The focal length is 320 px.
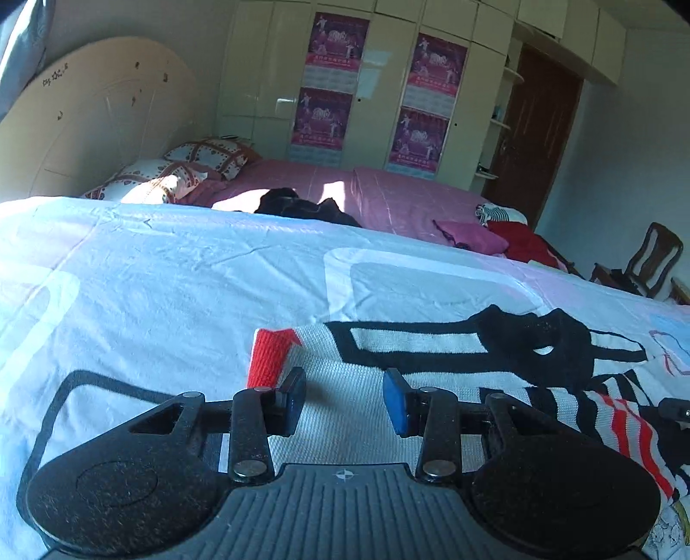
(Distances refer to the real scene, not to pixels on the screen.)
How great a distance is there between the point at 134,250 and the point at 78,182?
0.932 meters

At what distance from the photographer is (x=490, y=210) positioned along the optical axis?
1388 millimetres

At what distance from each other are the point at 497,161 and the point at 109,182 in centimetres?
310.3

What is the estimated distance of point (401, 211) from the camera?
1.162m

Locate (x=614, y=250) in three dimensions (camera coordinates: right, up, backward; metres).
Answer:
(2.362, 0.418, -2.069)

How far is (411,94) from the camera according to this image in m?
1.991

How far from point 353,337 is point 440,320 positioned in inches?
3.62

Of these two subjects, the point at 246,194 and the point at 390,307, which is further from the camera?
the point at 246,194

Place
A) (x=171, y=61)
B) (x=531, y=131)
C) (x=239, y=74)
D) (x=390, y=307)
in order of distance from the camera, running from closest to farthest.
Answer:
(x=390, y=307) → (x=171, y=61) → (x=239, y=74) → (x=531, y=131)

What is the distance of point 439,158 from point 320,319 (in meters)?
2.459

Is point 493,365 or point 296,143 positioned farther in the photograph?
point 296,143

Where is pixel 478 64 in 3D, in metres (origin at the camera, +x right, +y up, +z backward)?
(1.013, 1.757, -1.808)

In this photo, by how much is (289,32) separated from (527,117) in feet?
7.484

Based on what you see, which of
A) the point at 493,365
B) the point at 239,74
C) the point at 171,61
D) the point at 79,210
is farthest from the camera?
the point at 239,74

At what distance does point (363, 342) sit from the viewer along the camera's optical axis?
204 mm

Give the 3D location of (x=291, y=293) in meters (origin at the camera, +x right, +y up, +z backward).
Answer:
(-0.041, 0.004, -0.251)

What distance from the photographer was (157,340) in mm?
184

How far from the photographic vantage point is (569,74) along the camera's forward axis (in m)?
2.056

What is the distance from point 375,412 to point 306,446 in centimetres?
4.4

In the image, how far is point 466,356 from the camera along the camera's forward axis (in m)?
0.221

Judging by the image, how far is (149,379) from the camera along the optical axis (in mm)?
160

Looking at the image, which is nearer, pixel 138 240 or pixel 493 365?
pixel 493 365

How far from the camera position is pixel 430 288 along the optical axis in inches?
11.64
